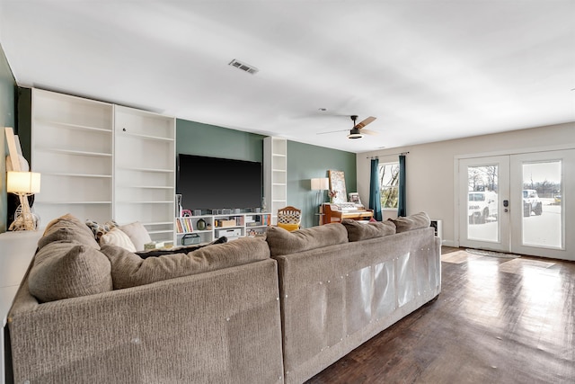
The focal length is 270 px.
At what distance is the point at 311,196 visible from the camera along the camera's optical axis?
6.93 m

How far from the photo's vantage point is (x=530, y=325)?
2.36 metres

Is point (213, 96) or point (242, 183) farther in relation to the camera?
point (242, 183)

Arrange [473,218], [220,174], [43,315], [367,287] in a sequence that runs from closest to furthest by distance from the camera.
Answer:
[43,315]
[367,287]
[220,174]
[473,218]

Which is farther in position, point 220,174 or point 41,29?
point 220,174

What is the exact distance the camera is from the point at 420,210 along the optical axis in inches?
268

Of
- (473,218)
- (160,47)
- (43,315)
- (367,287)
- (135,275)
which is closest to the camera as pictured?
(43,315)

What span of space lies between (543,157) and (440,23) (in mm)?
4821

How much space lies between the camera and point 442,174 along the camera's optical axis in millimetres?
6445

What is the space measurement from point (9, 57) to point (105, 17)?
1489 mm

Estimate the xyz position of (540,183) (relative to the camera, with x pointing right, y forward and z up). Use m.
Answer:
(4.90, 5.20, 0.17)

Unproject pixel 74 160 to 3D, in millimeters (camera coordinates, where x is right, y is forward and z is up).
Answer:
(-2972, 3738, 438)

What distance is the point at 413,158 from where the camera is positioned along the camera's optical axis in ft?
22.8

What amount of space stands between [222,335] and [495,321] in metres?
2.55

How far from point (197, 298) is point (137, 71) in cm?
274

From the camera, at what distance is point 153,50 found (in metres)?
2.49

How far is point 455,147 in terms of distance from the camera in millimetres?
6262

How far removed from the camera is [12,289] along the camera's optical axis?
3.45 feet

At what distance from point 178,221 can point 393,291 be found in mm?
3474

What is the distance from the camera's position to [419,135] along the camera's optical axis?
5836 mm

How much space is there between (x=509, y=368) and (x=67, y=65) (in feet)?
15.2

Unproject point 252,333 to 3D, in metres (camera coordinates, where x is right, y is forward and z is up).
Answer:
(-0.18, 1.37, -0.72)
